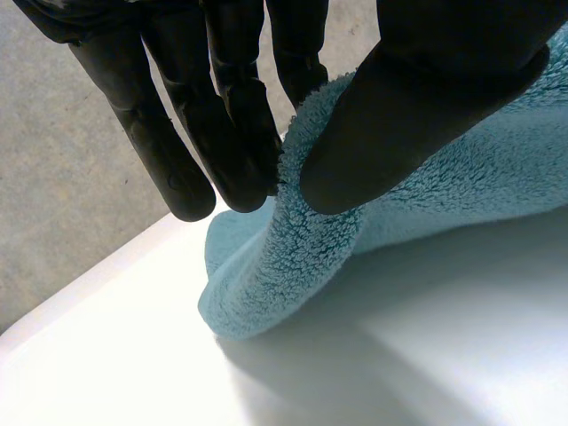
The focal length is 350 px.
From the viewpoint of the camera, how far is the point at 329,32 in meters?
0.807

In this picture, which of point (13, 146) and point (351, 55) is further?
point (351, 55)

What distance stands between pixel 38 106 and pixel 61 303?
0.348m

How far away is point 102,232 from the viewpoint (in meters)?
0.693

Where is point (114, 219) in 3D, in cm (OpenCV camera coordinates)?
(-34.3, 0.7, 69.6)

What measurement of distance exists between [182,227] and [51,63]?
0.364m

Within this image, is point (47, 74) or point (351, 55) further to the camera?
point (351, 55)

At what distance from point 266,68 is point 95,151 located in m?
0.392

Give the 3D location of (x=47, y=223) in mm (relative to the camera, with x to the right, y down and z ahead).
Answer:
(-446, 14, 649)

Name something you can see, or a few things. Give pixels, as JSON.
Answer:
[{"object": "fluffy towel", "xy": [293, 257]}]

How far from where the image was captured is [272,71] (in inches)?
30.09

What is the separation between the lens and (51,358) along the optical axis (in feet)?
1.438

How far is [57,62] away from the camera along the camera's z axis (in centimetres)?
60.2

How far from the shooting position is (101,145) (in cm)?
65.9

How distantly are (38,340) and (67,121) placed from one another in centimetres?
37.6

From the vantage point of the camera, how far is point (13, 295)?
65.2cm

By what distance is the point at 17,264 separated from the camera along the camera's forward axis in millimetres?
643
